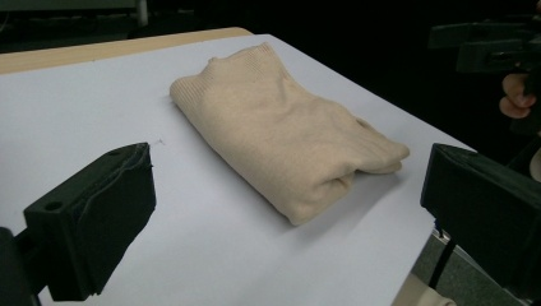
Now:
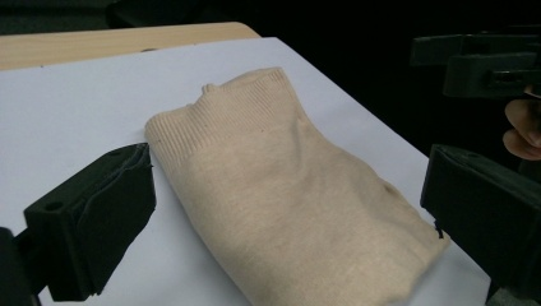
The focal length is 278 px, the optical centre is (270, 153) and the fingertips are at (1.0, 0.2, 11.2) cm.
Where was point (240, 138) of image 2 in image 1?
[237, 85]
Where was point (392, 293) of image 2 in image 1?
[347, 161]
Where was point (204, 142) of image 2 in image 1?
[212, 87]
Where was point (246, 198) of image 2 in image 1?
[243, 117]
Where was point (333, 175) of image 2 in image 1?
[311, 109]
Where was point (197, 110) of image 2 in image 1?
[205, 72]
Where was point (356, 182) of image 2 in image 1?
[330, 115]
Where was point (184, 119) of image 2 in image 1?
[197, 77]
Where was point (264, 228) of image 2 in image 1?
[256, 132]
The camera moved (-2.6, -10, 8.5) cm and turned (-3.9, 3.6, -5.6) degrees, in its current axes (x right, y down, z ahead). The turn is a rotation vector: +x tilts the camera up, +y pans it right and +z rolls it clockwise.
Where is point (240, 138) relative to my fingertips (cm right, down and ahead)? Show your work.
Match in image 1: (237, 85)
Lens distortion: small
Corrected for the turn = (237, 85) rotated by (3.9, -3.6, 5.6) degrees = (226, 60)
Disparity in y = 60 - 138 = -78 px
Pixels from centre = 60 - 153 = -93 px
Depth = (focal length * move down - pixels from centre * move ahead) / disparity = (278 * (-10) - (-93) * 8.5) / (-78) = (-2780 - (-790.5)) / (-78) = -1989.5 / (-78) = 25.5 cm
Right of the camera = (x - centre x) * depth / focal length = (240 - 270) * 25.5 / 278 = -2.8 cm
Down from the camera = (y - centre y) * depth / focal length = (138 - 153) * 25.5 / 278 = -1.4 cm
Offset = (right, down, depth) - fingertips = (-2.8, -1.4, 25.5) - (1.0, 0.2, 11.2) = (-3.8, -1.6, 14.3) cm
Between the fingers? no
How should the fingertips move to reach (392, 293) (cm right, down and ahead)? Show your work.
Match in image 1: (347, 161)
Lens distortion: small
Corrected for the turn = (347, 161) rotated by (3.9, -3.6, 5.6) degrees = (328, 149)
Disparity in y = 149 - 293 = -144 px
Pixels from centre = 149 - 153 = -4 px
Depth = (focal length * move down - pixels from centre * move ahead) / disparity = (278 * (-10) - (-4) * 8.5) / (-144) = (-2780 - (-34)) / (-144) = -2746 / (-144) = 19.1 cm
Right of the camera ~ 8.4 cm
Down from the camera ~ 9.8 cm
Offset = (right, down, depth) - fingertips = (8.4, 9.8, 19.1) - (1.0, 0.2, 11.2) = (7.4, 9.6, 7.9) cm
Between the fingers? no
